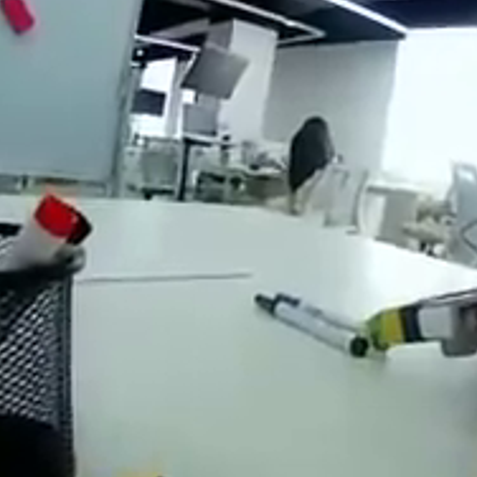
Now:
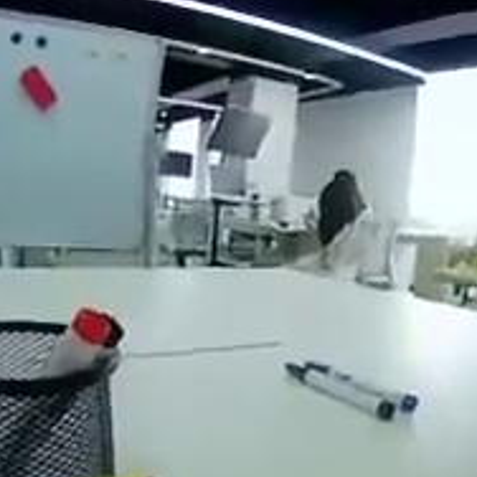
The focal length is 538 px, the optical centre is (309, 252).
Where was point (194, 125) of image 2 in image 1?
[169, 65]
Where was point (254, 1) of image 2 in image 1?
out of view
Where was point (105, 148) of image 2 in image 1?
[80, 76]
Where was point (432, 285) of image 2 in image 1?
[398, 239]
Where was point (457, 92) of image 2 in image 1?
[438, 50]
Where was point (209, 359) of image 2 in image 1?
[175, 287]
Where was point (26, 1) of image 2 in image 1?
out of view
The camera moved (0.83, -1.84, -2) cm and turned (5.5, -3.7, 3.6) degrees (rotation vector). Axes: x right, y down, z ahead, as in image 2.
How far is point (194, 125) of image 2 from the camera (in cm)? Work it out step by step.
Match in image 1: (169, 65)
Lens distortion: too large to triangulate
Depth ≈ 644.3 cm
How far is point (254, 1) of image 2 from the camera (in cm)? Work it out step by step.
Match in image 1: out of view, so can't triangulate
Depth ≈ 458.9 cm
